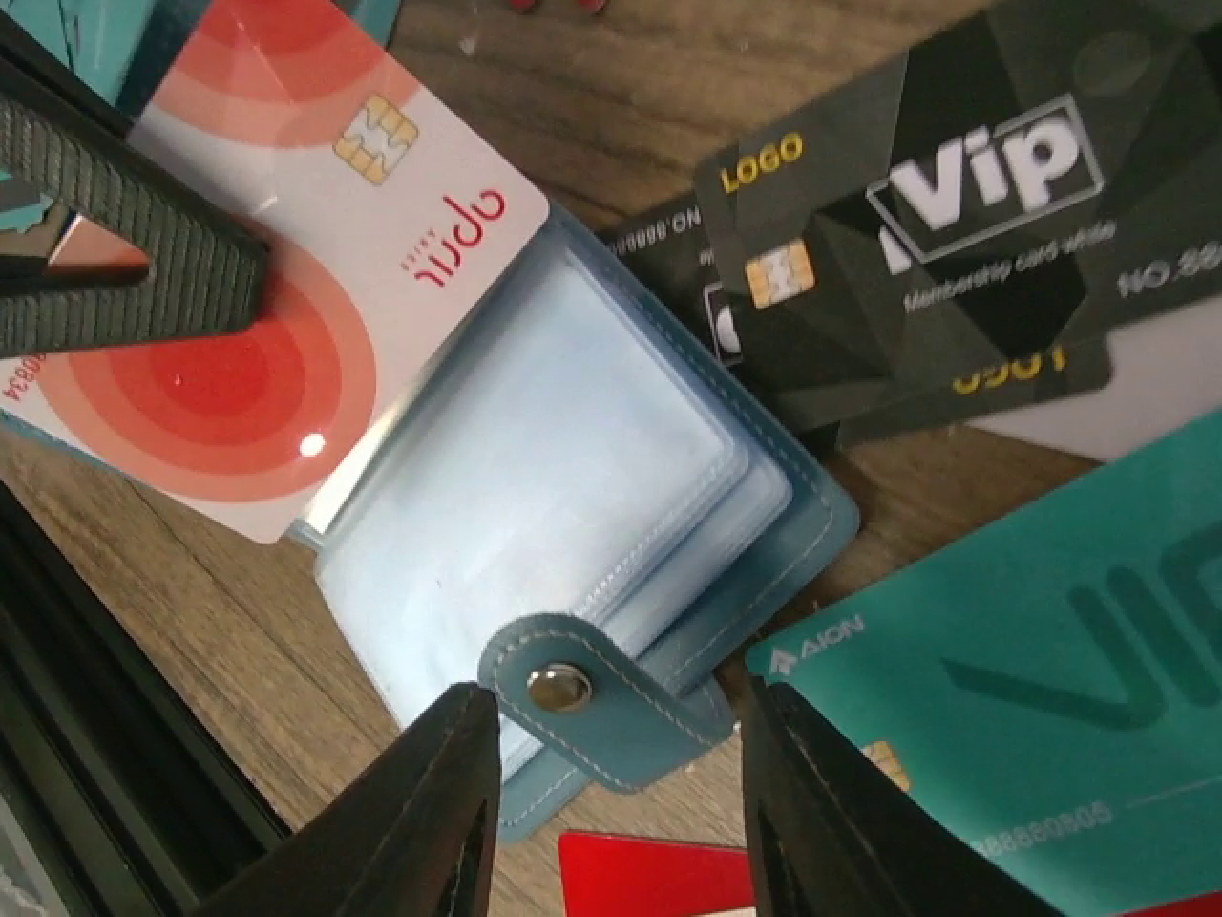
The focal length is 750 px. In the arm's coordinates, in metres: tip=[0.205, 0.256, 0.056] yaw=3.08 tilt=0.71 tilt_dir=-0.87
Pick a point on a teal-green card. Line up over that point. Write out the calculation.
Teal-green card: pixel (1028, 677)
Going straight down, the gripper lands at: (676, 699)
Error right in the picture ≈ 0.045 m
Error up in the picture ≈ 0.004 m
Picture right, in the arm's axes = (cos(yaw), sin(yaw)) = (cos(3.08), sin(3.08)) = (-0.998, 0.062)
Picture up, in the arm's axes = (-sin(yaw), cos(yaw)) = (-0.062, -0.998)
Move = error right × picture right + error up × picture up = 0.045 × (-0.998, 0.062) + 0.004 × (-0.062, -0.998) = (-0.045, -0.001) m
Goal = tip + move = (0.205, 0.256) + (-0.045, -0.001) = (0.160, 0.255) m
Length of the move = √((-0.045)² + (-0.001)²) = 0.045 m
Lined up before moving (within 0.02 m)? 0.045 ≥ 0.02, so no
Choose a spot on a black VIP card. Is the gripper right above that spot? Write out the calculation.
Black VIP card: pixel (1003, 195)
Going straight down, the gripper lands at: (676, 699)
Error right in the picture ≈ 0.042 m
Error up in the picture ≈ 0.076 m
Picture right, in the arm's axes = (cos(yaw), sin(yaw)) = (cos(3.08), sin(3.08)) = (-0.998, 0.062)
Picture up, in the arm's axes = (-sin(yaw), cos(yaw)) = (-0.062, -0.998)
Move = error right × picture right + error up × picture up = 0.042 × (-0.998, 0.062) + 0.076 × (-0.062, -0.998) = (-0.047, -0.073) m
Goal = tip + move = (0.205, 0.256) + (-0.047, -0.073) = (0.158, 0.183) m
Length of the move = √((-0.047)² + (-0.073)²) = 0.087 m
Lined up (within 0.02 m)? 0.087 ≥ 0.02, so no
